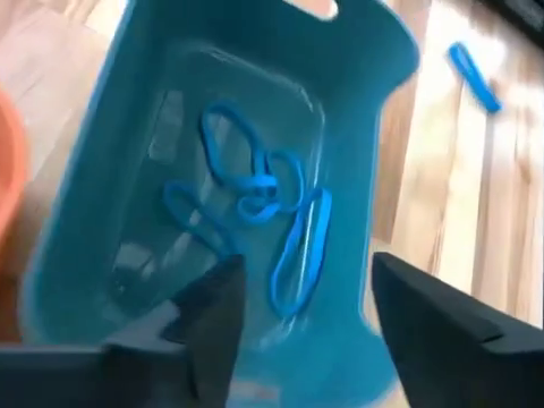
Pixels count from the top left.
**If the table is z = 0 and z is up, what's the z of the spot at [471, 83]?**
0.0 centimeters

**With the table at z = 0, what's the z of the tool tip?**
11.1 centimeters

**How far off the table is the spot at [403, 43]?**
7.7 centimeters

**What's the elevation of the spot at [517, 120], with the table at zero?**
0.0 centimeters

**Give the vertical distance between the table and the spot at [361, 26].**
6.5 centimeters

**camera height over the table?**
20.6 centimeters

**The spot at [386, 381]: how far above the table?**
7.6 centimeters

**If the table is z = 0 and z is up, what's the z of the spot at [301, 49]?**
2.9 centimeters

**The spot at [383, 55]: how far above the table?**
6.4 centimeters

